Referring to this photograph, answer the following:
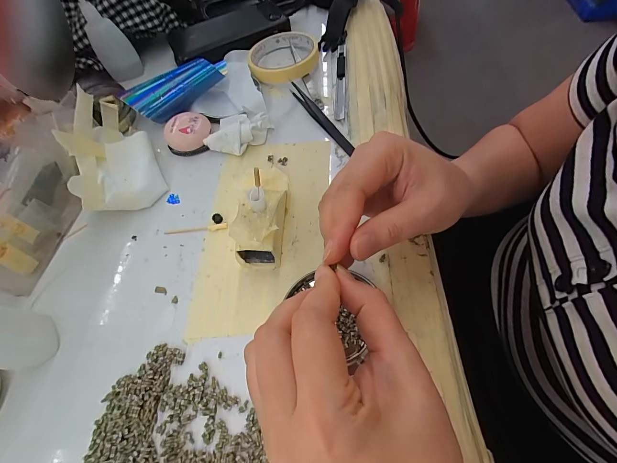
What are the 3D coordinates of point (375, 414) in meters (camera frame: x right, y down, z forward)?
(0.025, 0.068, 0.111)

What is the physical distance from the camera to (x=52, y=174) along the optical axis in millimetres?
274

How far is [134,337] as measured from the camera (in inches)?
9.21

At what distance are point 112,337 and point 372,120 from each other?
31.4 centimetres

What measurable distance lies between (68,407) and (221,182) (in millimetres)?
213

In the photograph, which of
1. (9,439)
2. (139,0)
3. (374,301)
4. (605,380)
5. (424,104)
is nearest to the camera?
(374,301)

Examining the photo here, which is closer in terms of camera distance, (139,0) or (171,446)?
(171,446)

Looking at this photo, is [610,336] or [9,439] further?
[9,439]

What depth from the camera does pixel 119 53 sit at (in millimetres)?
382

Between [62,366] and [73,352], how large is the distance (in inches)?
0.42

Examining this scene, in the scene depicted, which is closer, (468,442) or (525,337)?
(468,442)

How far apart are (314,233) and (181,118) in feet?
0.637

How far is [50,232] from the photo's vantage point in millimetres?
276

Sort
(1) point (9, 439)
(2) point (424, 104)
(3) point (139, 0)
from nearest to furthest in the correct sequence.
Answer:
(1) point (9, 439) < (3) point (139, 0) < (2) point (424, 104)

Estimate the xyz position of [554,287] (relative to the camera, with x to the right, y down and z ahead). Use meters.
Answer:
(0.180, 0.041, 0.219)

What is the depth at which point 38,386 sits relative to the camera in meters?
0.220

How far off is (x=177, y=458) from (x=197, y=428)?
19 millimetres

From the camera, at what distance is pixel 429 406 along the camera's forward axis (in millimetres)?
124

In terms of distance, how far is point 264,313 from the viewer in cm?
23.5

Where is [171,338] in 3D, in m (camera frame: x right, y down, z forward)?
(-0.105, 0.083, 0.230)

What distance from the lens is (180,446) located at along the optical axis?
0.194 m

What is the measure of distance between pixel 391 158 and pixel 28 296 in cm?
31.7

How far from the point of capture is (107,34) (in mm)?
365
